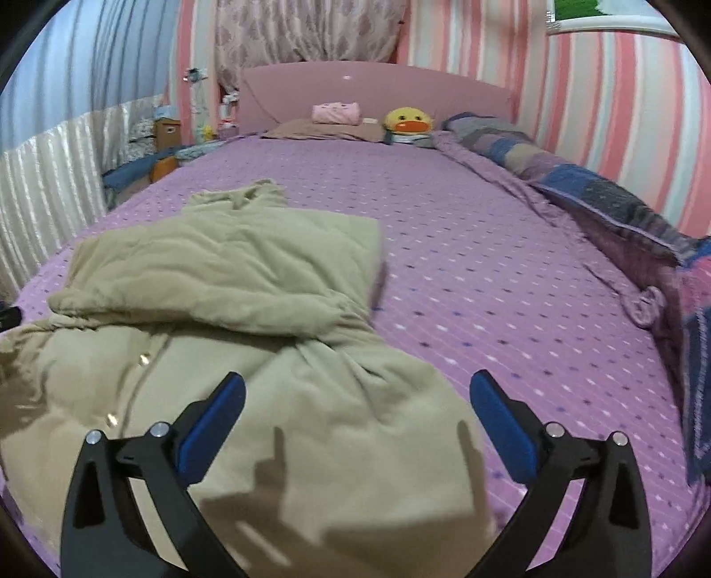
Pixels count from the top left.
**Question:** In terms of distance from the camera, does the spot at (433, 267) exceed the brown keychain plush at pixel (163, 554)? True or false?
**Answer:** Not in view

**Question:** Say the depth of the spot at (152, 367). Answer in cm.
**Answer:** About 19.0cm

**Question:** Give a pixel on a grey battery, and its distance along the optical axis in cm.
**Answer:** Not found

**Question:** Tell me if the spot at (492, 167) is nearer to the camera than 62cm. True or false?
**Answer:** False

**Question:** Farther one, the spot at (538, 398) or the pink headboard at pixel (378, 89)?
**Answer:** The pink headboard at pixel (378, 89)

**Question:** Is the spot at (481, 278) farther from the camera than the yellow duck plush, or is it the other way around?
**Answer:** The yellow duck plush

